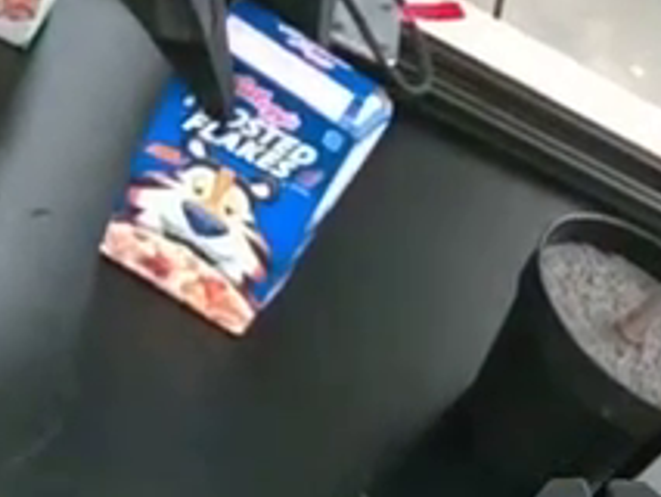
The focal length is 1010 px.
1. Camera-wise, the point at (395, 45) or the point at (274, 222), which is closer?
point at (274, 222)
2. How far is the point at (178, 153) from me, looking through this camera? In inches, please. A rough figure will do.
17
3. Looking at this photo, would you say the point at (532, 94) is nearer to the camera than the point at (634, 7)?
Yep
4. Please give distance of the point at (178, 153) from the point at (395, 45). In inches, please. A rough figure will do.
11
5. Please verify whether the lens is less than 9 inches from the point at (395, 408).
Nope
6. What is the distance between the point at (240, 144) and the point at (395, 408), measured point to point? In inches, please. A rough figure will do.
6
7. what depth is the point at (240, 144) at
In inches, please. A rough figure will do.
16
